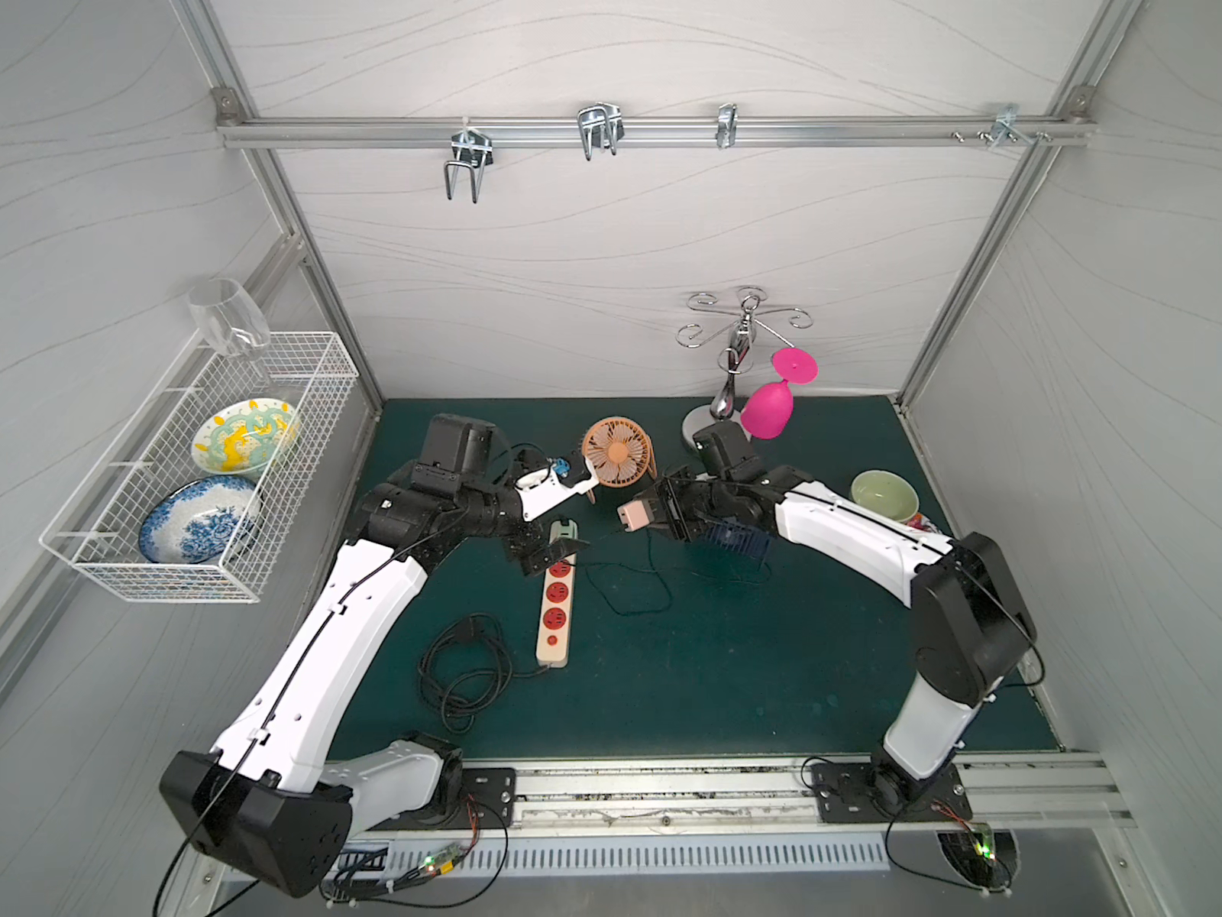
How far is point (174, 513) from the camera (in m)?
0.625
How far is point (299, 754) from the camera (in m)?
0.392
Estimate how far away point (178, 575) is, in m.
0.554
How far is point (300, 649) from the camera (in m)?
0.428
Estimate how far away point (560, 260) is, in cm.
100.4
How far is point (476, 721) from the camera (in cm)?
81.3
